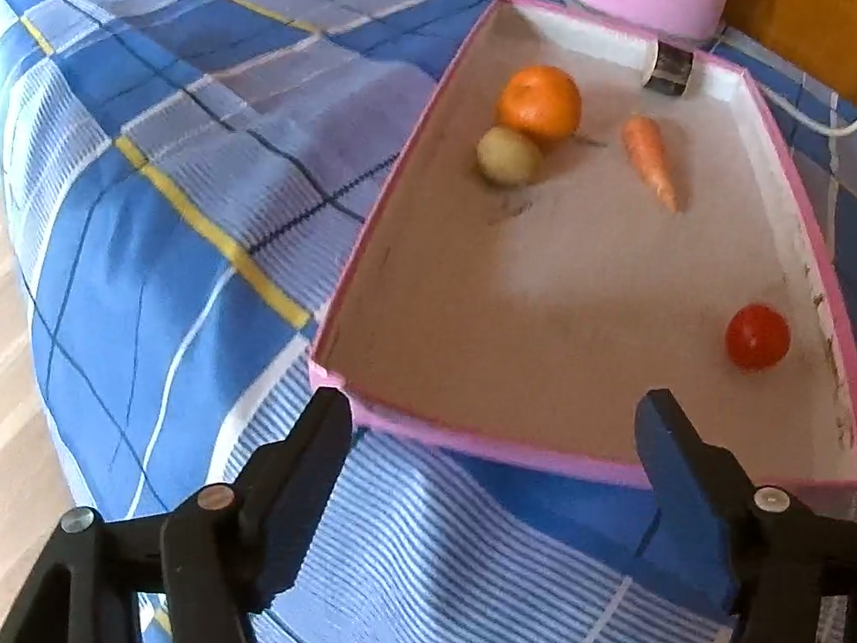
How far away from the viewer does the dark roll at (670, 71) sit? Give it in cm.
29.7 centimeters
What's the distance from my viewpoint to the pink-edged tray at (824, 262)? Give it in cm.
19.9 centimeters
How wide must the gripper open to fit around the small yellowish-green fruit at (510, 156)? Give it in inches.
1.1 inches
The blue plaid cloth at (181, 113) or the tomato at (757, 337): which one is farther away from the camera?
the blue plaid cloth
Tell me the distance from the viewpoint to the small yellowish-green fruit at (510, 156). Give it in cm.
21.2 centimeters
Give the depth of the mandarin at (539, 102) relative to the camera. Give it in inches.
8.9 inches
